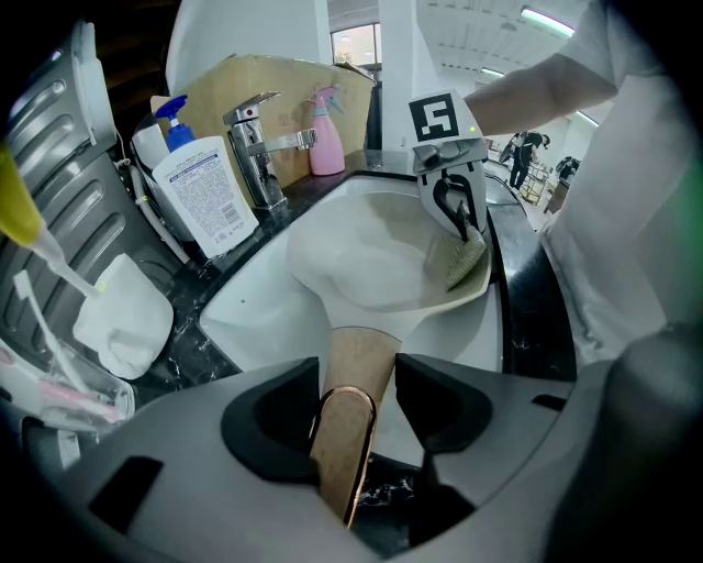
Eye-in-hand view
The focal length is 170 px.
How far off is the spot at (393, 263) from whoever took this picture? Reply in plain English.
12.1 inches, roughly.
What's the 3D distance the chrome faucet at (258, 147) to the scrubber at (467, 260)? Reply in plain English.
approx 12.5 inches
How do the chrome faucet at (258, 147) and the pink spray bottle at (325, 139) compare, which is closer to the camera? Reply in plain English.
Closer: the chrome faucet
Less than 10 inches from the camera: is that where the scrubber at (467, 260) is? (Y/N)
Y
Let me know how far beyond the spot at (443, 143) the spot at (369, 291) sits along the viewing direction. Reply in plain English.
4.5 inches farther.
Give me the direct distance from the spot at (443, 143) to the pink spray bottle at (325, 139). Reply in plain English.
approx 10.9 inches
which of the spot at (379, 163) and the spot at (453, 151) does the camera see from farther away
Reply in plain English.
The spot at (379, 163).
So how far away from us is the spot at (387, 332) in this picture? Reply in plain English.
Estimated at 5.0 inches.
